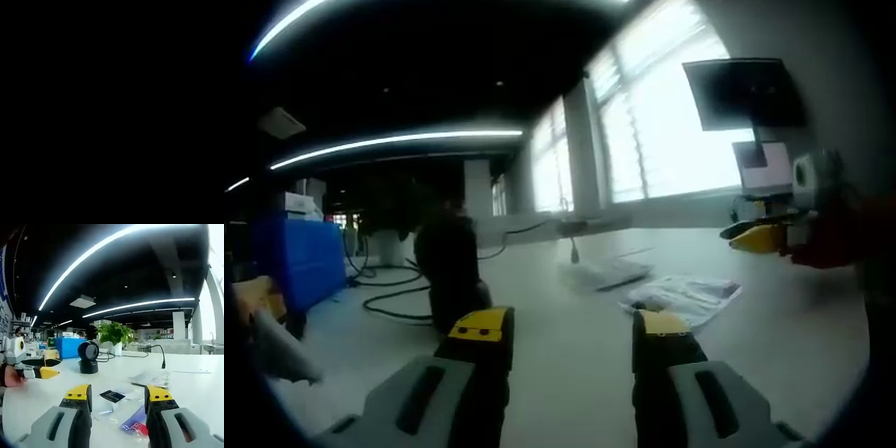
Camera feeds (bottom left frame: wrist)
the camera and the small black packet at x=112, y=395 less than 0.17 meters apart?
No.
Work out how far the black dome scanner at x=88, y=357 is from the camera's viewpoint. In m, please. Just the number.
0.396
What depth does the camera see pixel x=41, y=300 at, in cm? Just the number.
353.8
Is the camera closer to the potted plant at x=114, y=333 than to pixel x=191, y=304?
Yes.
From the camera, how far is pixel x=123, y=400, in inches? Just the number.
7.6
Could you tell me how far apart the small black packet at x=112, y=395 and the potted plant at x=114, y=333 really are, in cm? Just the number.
67.6
